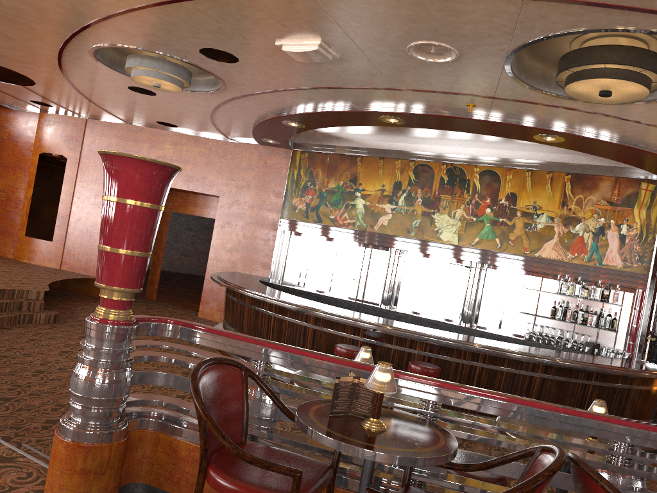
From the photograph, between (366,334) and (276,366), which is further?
(276,366)

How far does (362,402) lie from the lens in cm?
230

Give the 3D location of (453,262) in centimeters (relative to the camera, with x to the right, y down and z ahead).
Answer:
(208, 13, 946)

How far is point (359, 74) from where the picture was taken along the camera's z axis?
5874 mm

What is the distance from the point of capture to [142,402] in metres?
2.86

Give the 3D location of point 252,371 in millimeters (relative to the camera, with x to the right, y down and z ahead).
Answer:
(-351, 540, 2629)

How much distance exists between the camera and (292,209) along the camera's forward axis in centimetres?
1086

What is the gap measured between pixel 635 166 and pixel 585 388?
9.79 feet

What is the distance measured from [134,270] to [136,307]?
910cm

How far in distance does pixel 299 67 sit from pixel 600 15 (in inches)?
122

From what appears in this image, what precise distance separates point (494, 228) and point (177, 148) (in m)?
6.38

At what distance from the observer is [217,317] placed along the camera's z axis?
439 inches

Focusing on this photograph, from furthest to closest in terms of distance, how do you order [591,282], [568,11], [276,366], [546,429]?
[591,282], [276,366], [568,11], [546,429]

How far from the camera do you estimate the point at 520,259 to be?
8.73 meters

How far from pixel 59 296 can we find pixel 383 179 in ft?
21.3

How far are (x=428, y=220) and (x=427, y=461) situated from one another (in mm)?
7786

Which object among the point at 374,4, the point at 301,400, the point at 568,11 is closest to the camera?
the point at 568,11

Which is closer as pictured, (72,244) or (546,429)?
(546,429)

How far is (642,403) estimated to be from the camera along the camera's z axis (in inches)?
276

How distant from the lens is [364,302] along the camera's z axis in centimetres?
995

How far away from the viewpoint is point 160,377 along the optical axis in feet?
9.63

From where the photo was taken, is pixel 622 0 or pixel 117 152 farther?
pixel 622 0

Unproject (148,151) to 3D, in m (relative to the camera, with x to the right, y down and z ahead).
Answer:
(-3.62, -2.06, 11.43)
